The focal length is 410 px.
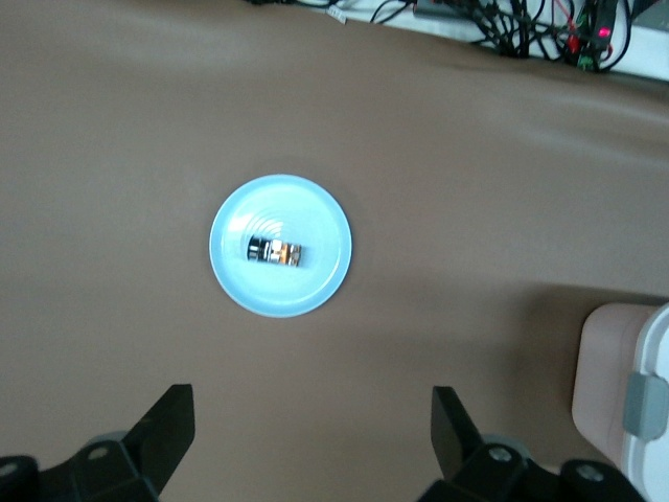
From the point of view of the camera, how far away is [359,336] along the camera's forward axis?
55.6cm

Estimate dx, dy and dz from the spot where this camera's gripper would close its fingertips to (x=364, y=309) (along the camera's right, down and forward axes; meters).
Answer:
(0.047, 0.011, 0.392)

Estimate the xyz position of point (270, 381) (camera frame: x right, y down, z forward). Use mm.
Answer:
(-92, 172, 553)

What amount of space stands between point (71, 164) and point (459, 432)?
23.59 inches

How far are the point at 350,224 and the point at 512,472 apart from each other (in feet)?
1.528

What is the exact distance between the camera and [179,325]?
54.7cm

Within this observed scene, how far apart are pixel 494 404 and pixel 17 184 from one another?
715 mm

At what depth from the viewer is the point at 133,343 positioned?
0.544 meters

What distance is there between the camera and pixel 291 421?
21.84 inches

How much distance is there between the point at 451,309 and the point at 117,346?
0.457 metres

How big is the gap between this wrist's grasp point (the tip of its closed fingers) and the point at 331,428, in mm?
431

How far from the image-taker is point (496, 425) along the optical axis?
0.566m

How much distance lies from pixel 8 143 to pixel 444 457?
65.5 cm

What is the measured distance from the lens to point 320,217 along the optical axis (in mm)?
545

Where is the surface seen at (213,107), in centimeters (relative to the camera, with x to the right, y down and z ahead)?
(-16.7, -19.9, 54.2)

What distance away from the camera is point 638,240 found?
56.9 cm

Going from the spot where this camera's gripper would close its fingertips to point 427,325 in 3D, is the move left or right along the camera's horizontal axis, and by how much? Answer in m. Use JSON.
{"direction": "right", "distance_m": 0.133}

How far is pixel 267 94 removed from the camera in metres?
0.545

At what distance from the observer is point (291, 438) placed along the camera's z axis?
0.555 meters

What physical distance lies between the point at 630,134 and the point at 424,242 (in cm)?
33.1

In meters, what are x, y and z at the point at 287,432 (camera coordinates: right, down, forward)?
(-0.068, 0.243, 0.555)

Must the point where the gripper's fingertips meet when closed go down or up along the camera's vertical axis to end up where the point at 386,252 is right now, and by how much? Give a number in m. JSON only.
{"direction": "up", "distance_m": 0.066}
